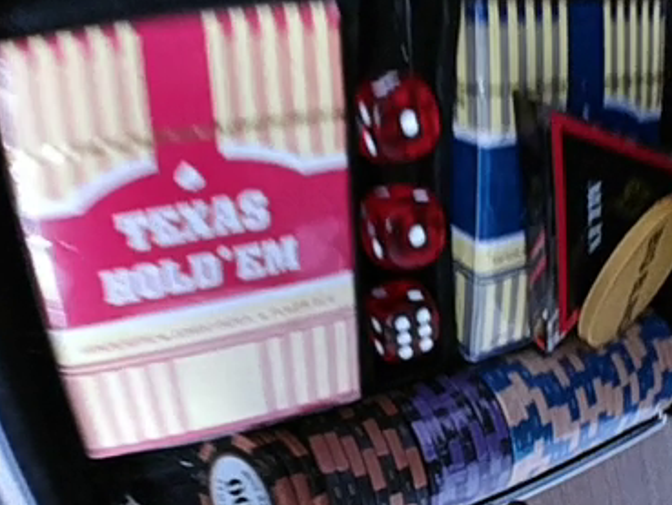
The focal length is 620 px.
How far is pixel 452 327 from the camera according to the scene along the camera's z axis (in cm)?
16.1

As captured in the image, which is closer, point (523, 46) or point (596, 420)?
point (523, 46)

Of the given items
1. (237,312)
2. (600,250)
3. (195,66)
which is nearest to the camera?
(195,66)

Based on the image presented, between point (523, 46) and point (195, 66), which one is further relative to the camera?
point (523, 46)

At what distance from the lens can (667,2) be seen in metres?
0.143

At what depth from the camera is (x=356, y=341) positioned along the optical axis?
0.141 metres

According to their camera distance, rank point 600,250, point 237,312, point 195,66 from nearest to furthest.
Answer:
point 195,66 → point 237,312 → point 600,250

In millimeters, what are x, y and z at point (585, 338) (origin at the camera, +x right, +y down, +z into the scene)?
(67, 24, 157)

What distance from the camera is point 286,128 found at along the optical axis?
11.6cm

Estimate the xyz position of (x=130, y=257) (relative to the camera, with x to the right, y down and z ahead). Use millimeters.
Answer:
(-39, 1, 113)

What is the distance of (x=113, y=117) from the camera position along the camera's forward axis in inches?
4.05

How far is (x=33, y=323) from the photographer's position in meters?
0.110

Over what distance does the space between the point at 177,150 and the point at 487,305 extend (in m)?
0.086

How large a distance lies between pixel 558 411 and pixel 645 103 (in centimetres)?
8.6

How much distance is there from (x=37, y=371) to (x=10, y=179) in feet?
0.125

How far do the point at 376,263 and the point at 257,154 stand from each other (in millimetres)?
48

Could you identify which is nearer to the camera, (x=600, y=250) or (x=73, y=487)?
(x=73, y=487)

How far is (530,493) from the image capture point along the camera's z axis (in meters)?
0.182

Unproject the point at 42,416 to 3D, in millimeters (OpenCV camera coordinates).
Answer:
(-58, 34, 111)

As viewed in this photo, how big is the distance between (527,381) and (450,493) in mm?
37

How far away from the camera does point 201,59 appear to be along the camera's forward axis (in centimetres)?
10.5

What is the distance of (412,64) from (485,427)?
91 millimetres

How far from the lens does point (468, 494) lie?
0.151 m
